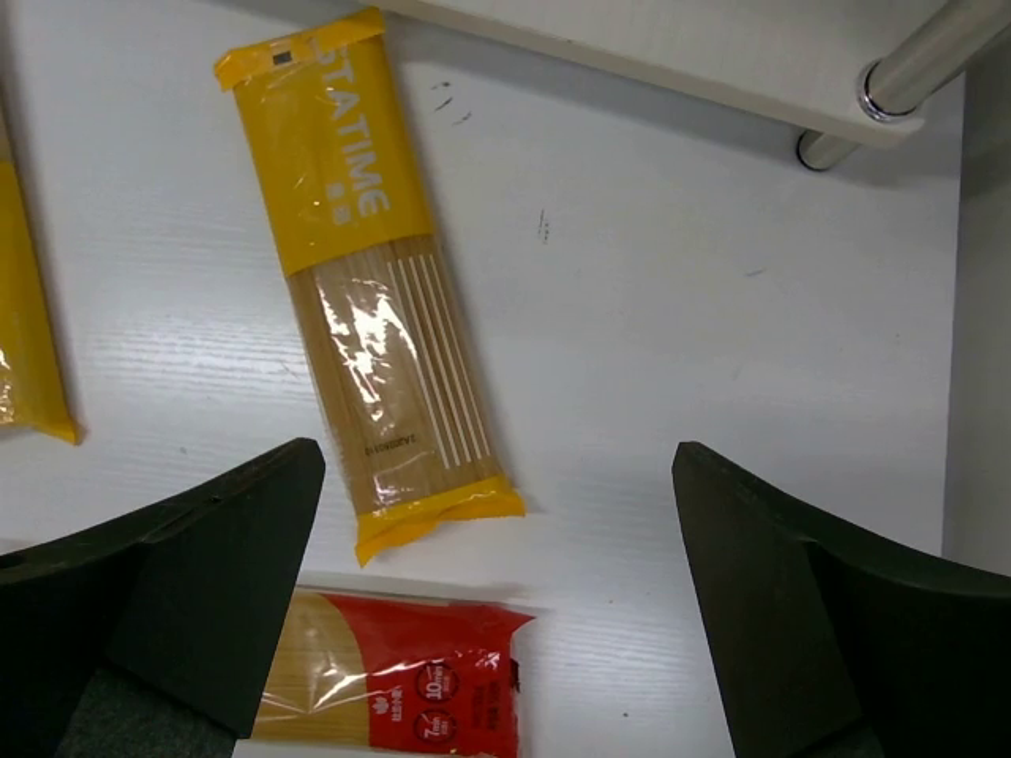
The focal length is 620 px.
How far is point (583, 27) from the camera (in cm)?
27.7
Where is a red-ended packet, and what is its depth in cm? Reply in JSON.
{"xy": [370, 671], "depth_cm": 30.0}
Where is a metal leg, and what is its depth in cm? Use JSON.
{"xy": [896, 82], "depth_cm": 26.0}
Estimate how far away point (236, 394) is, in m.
0.337
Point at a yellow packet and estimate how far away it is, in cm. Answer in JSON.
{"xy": [359, 253], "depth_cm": 31.5}
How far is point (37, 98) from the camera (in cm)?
34.2
